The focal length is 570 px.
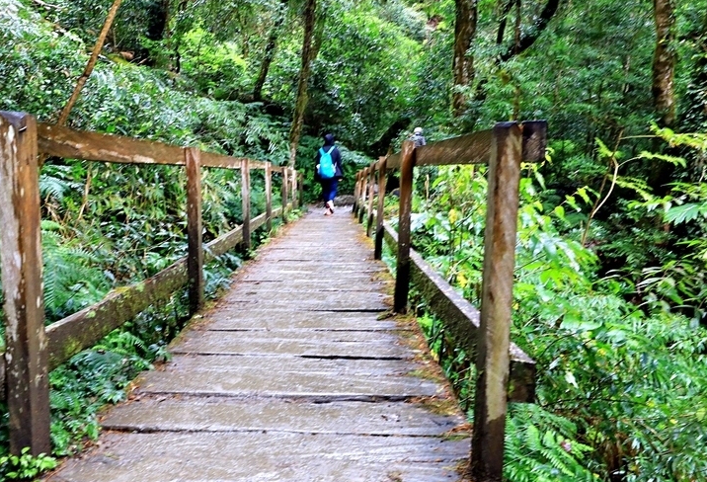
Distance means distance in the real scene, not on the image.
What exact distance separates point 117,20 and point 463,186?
350 inches

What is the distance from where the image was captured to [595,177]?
36.0ft

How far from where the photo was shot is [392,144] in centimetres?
1897

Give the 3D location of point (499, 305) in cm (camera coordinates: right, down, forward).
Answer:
(43, 19, 175)

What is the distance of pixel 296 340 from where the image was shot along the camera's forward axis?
3.31 m

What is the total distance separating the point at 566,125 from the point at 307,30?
226 inches

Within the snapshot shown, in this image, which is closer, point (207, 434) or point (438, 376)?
point (207, 434)

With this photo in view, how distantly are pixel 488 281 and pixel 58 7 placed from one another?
28.3 ft

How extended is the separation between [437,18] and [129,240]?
20.1 metres

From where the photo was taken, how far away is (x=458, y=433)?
7.22 feet

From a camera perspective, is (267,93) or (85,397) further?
(267,93)

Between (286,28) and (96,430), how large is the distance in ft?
45.7

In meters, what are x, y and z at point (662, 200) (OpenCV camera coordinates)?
(1.95, -0.26, 3.81)

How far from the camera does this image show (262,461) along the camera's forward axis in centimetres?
198

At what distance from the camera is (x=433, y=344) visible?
11.9ft

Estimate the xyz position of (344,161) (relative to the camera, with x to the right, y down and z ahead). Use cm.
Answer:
(-35, -253, 1807)

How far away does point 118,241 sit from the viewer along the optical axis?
403cm

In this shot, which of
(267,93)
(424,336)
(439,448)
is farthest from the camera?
(267,93)

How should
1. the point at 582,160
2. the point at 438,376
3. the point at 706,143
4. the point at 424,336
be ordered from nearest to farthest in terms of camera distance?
the point at 438,376 → the point at 424,336 → the point at 706,143 → the point at 582,160

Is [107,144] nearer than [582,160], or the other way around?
[107,144]

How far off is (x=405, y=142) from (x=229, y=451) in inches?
113

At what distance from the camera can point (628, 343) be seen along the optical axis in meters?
3.07

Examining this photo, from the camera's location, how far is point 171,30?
11143mm
